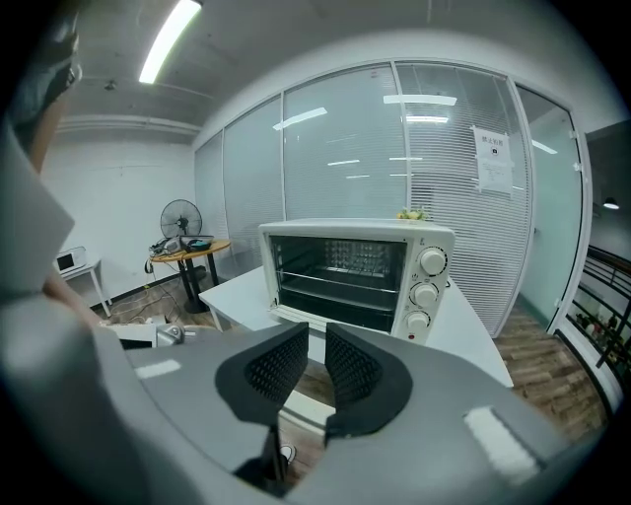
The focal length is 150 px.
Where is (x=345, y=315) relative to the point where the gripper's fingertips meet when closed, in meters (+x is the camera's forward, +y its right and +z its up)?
(0.254, 0.080, -0.111)

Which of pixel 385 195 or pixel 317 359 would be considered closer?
pixel 317 359

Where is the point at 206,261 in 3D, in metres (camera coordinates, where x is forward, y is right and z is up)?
(2.509, -2.151, -0.206)

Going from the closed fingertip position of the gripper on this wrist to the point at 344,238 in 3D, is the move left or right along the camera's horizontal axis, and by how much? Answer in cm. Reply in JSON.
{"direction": "right", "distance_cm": 6.2}

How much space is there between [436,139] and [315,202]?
1.065m

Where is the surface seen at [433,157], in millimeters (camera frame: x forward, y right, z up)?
(773, 805, 652)

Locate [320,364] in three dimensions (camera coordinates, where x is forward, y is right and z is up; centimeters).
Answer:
(27.5, 0.8, -24.3)

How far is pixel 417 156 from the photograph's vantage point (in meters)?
0.824

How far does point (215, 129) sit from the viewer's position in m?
1.665

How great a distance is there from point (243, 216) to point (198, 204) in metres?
1.447

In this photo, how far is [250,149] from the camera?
144.7 cm

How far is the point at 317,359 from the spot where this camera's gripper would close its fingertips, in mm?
254

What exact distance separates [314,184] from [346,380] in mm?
1341

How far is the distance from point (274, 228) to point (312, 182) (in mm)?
1049

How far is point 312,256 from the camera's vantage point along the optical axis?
57.3 centimetres

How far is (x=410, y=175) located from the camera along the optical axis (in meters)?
0.884

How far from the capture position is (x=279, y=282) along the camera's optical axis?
0.419 m

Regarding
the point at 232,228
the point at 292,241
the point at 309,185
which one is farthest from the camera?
the point at 232,228

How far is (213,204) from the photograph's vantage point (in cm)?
202.3

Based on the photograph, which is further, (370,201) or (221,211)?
(221,211)

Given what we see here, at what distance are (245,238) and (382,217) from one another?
1601 mm

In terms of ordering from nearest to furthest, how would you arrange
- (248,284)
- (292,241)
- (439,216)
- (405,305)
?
(405,305)
(292,241)
(248,284)
(439,216)

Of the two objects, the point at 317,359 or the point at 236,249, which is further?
the point at 236,249

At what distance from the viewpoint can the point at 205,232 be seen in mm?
2342

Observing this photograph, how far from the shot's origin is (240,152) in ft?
5.019

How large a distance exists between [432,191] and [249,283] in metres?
1.255

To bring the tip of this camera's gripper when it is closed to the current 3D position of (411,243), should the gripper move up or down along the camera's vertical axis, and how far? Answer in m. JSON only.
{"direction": "up", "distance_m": 0.067}
